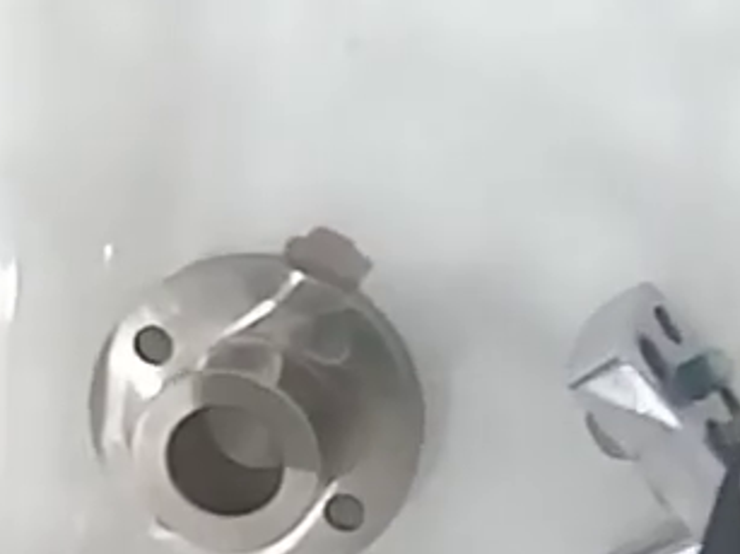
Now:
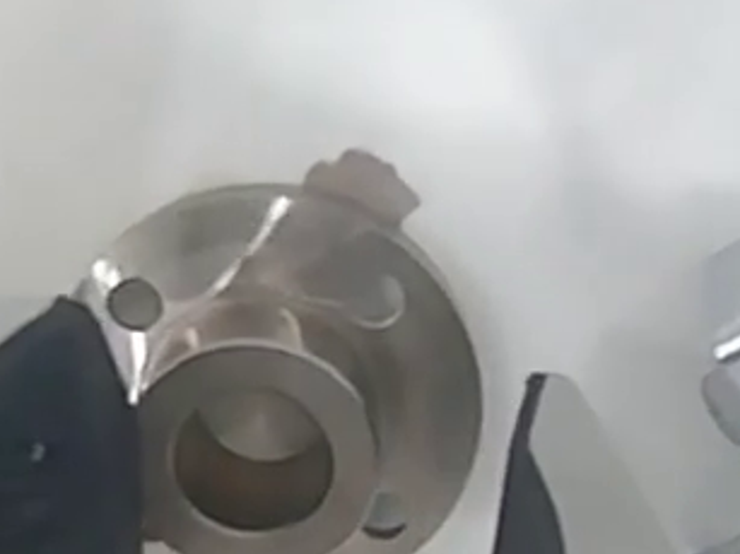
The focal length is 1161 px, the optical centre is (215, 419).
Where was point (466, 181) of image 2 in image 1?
[410, 250]
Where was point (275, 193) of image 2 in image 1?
[257, 261]
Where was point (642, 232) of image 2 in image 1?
[542, 288]
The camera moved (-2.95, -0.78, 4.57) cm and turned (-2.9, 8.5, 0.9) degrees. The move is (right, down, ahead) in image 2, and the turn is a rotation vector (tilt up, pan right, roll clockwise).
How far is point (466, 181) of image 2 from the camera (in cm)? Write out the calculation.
Match in image 1: (410, 250)
Lens distortion: small
With the camera's turn undone = (410, 250) rotated by (2.9, -8.5, -0.9) degrees = (234, 190)
Disparity in x = 234 − 466 = -232 px
Pixels from centre = 234 − 215 = 19 px
Depth = (focal length × move right − pixels from centre × move ahead) / disparity = (1161 × (-2.95) − 19 × 4.57) / (-232) = (-3424.95 − 86.83) / (-232) = -3511.78 / (-232) = 15.1 cm
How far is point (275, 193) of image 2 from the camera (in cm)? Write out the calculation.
Match in image 1: (257, 261)
Lens distortion: small
With the camera's turn undone = (257, 261) rotated by (2.9, -8.5, -0.9) degrees = (81, 200)
Disparity in x = 81 − 275 = -194 px
Pixels from centre = 81 − 215 = -134 px
Depth = (focal length × move right − pixels from centre × move ahead) / disparity = (1161 × (-2.95) − (-134) × 4.57) / (-194) = (-3424.95 − (-612.38)) / (-194) = -2812.57 / (-194) = 14.5 cm
